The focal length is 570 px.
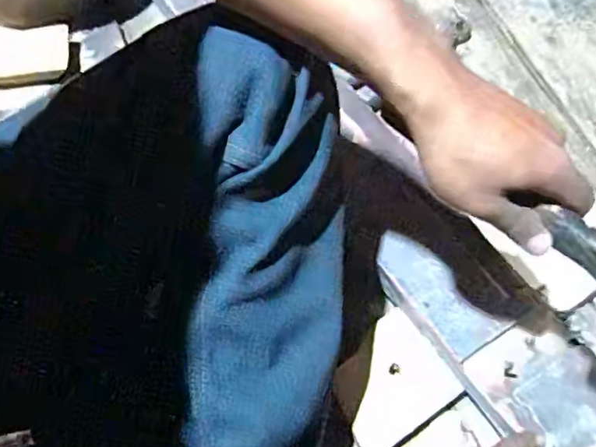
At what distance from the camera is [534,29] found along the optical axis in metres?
0.813

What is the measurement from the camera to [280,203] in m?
0.397

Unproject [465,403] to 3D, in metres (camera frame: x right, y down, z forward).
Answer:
(0.176, 0.190, 0.577)

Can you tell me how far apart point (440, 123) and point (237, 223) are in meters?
0.145

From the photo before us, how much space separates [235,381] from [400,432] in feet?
0.701

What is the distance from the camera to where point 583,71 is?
0.779 meters

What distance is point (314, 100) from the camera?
393mm

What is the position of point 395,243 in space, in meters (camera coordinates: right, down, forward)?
(0.098, 0.023, 0.572)

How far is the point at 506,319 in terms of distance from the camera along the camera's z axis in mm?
532

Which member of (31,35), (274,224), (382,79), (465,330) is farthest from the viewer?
(31,35)

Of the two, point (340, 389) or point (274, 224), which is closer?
point (274, 224)

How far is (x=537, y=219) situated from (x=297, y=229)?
0.160 metres

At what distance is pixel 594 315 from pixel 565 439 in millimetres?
194

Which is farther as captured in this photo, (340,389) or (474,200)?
(340,389)

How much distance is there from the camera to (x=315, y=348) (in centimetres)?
43.4

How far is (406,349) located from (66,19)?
0.605 metres

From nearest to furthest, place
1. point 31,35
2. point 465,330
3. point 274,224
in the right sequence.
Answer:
point 274,224, point 465,330, point 31,35

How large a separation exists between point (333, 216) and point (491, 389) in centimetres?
22.5

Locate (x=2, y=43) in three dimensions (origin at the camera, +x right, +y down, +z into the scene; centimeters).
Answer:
(-39.3, -23.3, 78.9)

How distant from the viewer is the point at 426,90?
33.7 centimetres

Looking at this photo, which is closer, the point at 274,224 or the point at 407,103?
the point at 407,103

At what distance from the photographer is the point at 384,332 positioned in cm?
58.1

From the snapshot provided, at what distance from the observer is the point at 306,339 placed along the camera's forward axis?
0.429 metres
